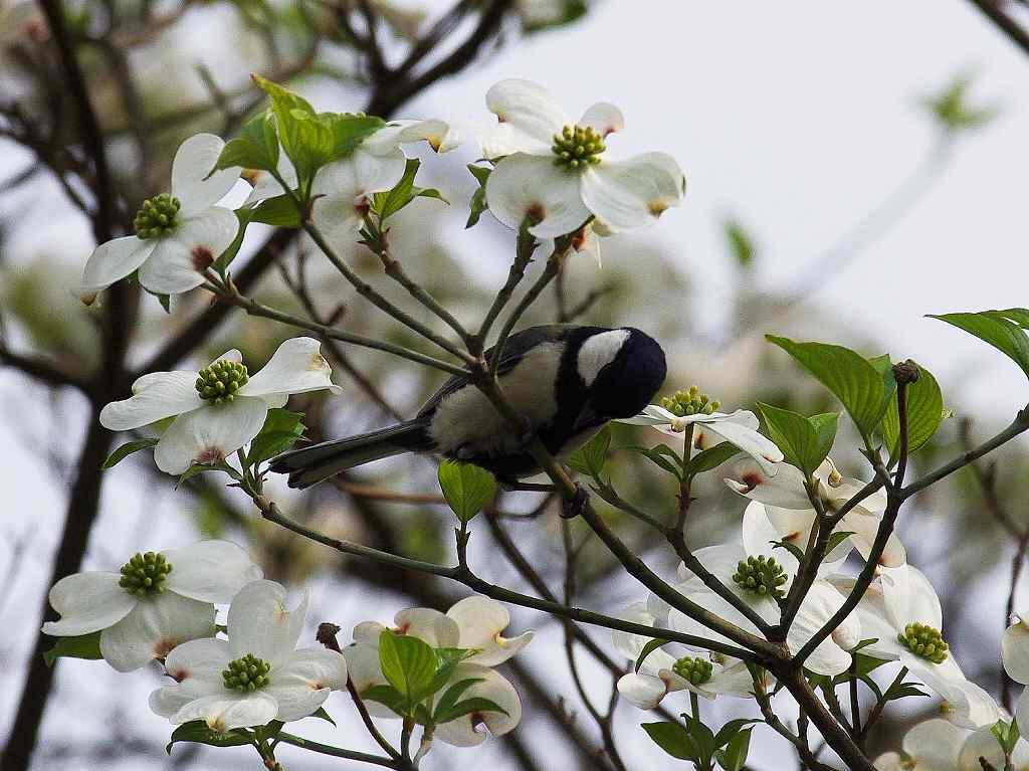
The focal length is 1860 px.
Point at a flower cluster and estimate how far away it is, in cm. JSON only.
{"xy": [471, 666], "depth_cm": 48.1}
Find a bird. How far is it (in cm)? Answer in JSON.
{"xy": [533, 386], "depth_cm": 65.0}
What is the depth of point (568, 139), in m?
0.457
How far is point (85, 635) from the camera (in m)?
0.467
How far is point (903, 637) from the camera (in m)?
0.476
